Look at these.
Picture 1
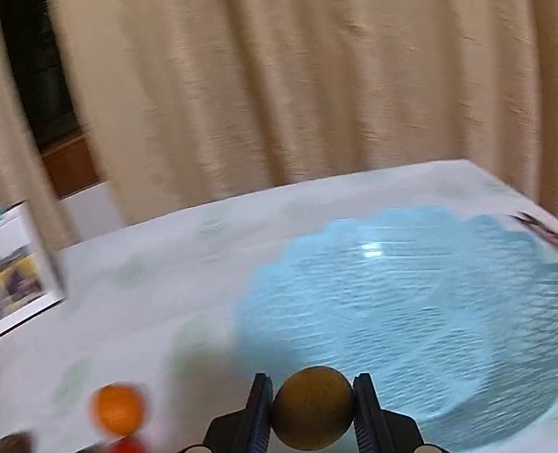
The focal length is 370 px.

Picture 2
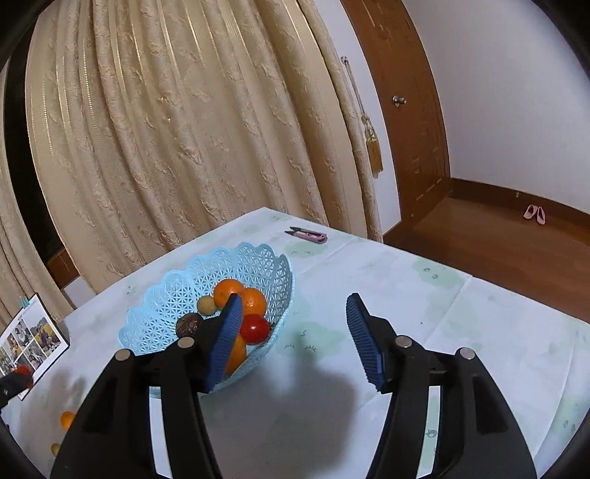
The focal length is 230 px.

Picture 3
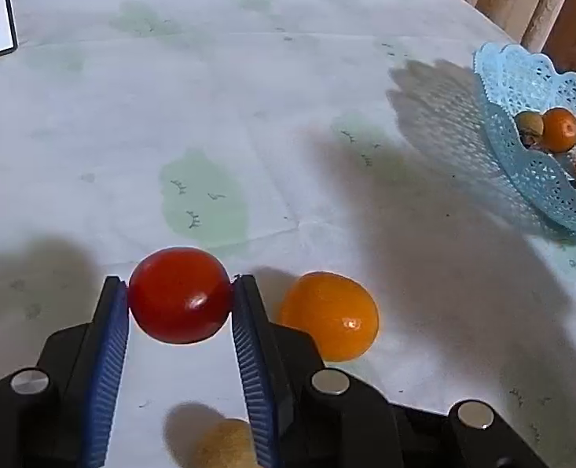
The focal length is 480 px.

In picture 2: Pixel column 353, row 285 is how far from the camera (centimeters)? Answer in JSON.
{"value_cm": 24.1}
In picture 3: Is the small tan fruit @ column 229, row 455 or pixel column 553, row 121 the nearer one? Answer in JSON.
{"value": "small tan fruit @ column 229, row 455"}
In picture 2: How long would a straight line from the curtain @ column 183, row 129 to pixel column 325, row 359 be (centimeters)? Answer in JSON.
{"value_cm": 65.1}
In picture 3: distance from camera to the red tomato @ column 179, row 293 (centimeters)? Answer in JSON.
{"value_cm": 11.8}
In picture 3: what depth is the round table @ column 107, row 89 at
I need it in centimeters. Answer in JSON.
{"value_cm": 27.5}
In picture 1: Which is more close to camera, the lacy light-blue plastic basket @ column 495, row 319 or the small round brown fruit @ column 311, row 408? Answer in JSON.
{"value": "small round brown fruit"}
